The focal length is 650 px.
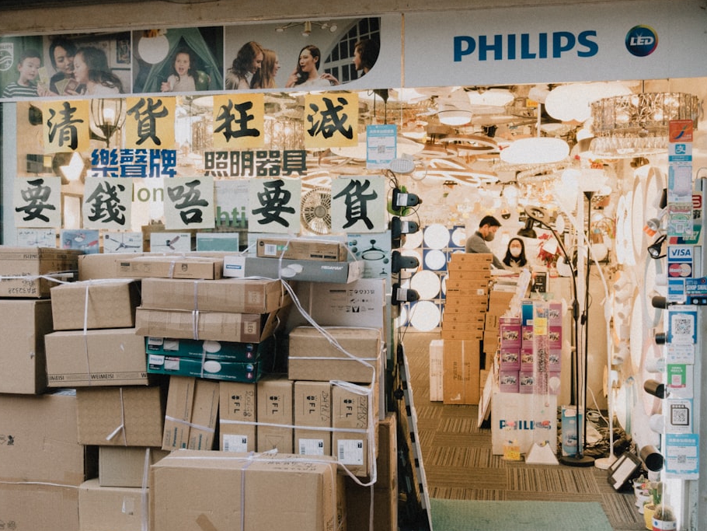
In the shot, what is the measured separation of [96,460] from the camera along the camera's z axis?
324 cm

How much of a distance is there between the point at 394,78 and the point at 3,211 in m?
2.51

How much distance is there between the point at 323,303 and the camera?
3363 millimetres

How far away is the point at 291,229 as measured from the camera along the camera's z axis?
12.0ft

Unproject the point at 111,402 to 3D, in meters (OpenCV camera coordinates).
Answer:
(-1.15, 0.65, 3.05)

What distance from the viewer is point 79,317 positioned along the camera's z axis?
121 inches

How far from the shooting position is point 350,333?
9.84 ft

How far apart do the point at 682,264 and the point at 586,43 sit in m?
1.27

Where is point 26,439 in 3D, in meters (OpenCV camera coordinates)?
(-1.63, 0.87, 3.20)

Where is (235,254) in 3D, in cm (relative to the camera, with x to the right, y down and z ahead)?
(-63, -6, 344)

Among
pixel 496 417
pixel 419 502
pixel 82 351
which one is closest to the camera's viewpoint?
pixel 82 351

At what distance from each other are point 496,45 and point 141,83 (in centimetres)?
206

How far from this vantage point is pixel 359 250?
3612mm

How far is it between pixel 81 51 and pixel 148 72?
18.3 inches

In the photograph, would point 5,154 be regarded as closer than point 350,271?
No

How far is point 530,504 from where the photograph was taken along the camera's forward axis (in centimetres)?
409

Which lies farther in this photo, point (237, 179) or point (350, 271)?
point (237, 179)

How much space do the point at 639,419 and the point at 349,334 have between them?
9.32 ft

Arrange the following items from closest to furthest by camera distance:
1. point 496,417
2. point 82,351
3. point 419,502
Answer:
point 82,351 → point 419,502 → point 496,417

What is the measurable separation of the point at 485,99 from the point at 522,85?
1.19 metres

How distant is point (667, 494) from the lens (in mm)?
3489

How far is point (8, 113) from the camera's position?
3.96 m

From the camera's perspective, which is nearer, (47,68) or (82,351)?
(82,351)
